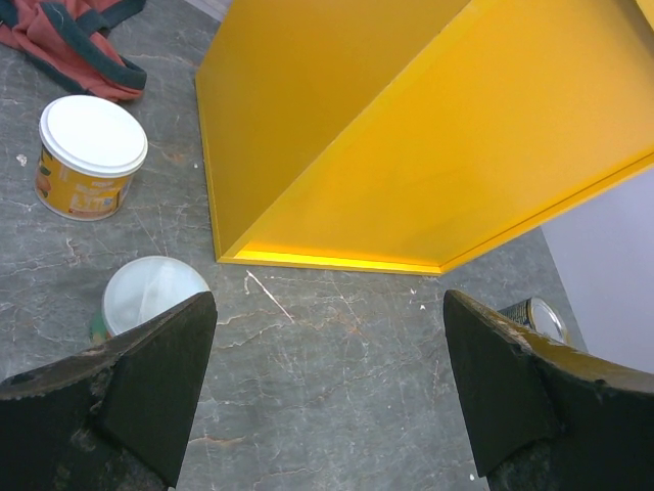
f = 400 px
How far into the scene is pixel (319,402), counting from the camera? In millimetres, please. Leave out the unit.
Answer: 372
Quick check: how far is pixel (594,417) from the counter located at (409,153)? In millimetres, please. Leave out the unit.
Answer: 251
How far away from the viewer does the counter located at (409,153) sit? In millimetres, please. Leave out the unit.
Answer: 294
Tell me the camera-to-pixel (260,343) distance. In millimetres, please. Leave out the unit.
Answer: 363
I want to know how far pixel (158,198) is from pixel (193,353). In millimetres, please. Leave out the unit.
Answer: 279
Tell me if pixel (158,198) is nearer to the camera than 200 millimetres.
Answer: No
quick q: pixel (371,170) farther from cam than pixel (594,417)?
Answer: Yes
